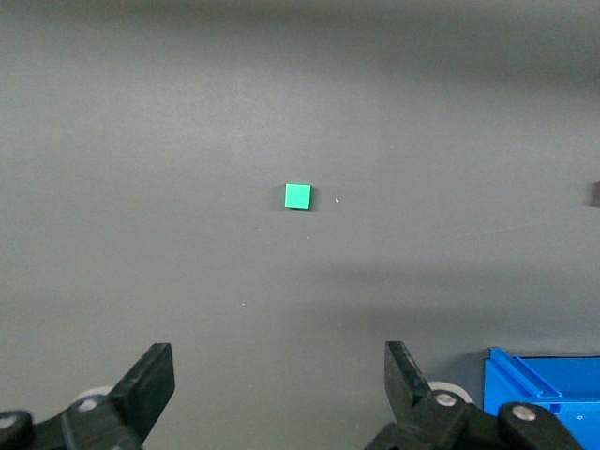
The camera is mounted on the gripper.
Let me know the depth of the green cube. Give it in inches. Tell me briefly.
Somewhere near 22 inches.
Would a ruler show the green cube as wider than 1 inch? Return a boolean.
true
